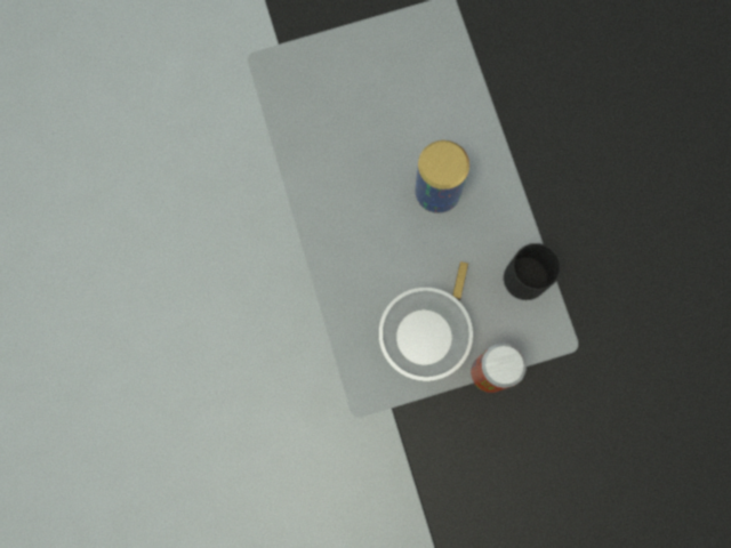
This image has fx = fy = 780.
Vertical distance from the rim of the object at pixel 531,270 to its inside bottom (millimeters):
80 millimeters
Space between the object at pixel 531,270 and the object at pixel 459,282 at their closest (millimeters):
51 millimeters
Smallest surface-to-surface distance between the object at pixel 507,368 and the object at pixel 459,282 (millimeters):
80 millimeters
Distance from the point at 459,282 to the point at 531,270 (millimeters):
105 millimeters
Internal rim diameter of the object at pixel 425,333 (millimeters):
114 millimeters
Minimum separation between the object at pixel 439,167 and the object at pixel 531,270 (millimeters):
110 millimeters
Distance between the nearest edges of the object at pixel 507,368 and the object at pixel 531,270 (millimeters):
83 millimeters
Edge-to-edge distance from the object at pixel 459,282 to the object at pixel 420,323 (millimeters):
13 millimeters
